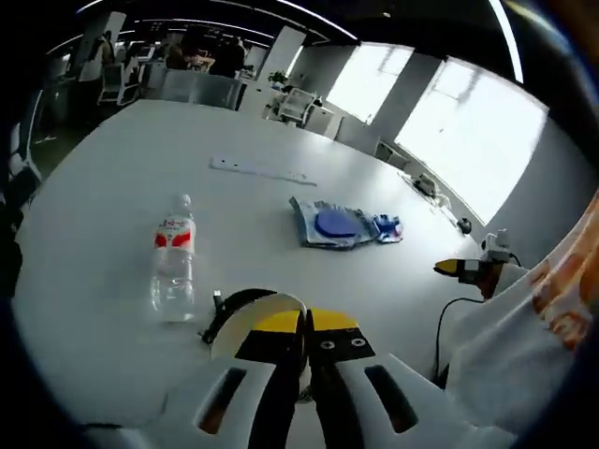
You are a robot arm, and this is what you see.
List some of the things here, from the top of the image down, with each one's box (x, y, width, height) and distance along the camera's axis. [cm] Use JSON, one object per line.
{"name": "green potted plant", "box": [269, 71, 19, 17], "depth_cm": 282.6}
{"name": "white office chair", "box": [277, 88, 39, 37], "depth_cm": 293.2}
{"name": "white power strip", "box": [211, 155, 106, 31], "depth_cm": 43.0}
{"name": "clear plastic bottle", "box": [151, 195, 45, 127], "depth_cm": 15.4}
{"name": "blue wet wipes pack", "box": [289, 197, 90, 54], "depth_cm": 39.7}

